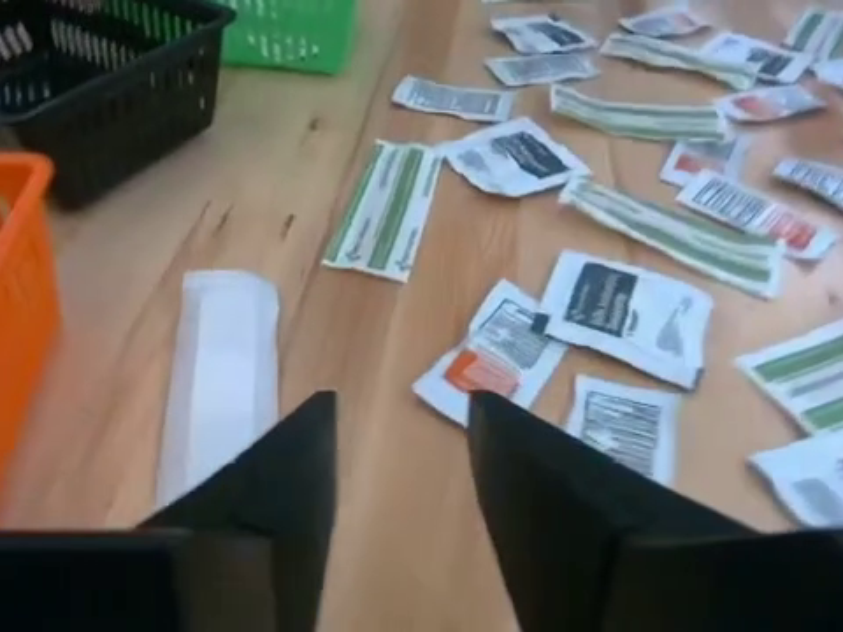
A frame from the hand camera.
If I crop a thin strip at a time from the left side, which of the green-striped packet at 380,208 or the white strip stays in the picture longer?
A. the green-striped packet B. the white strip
A
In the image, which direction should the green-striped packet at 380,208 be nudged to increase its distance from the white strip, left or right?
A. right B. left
A
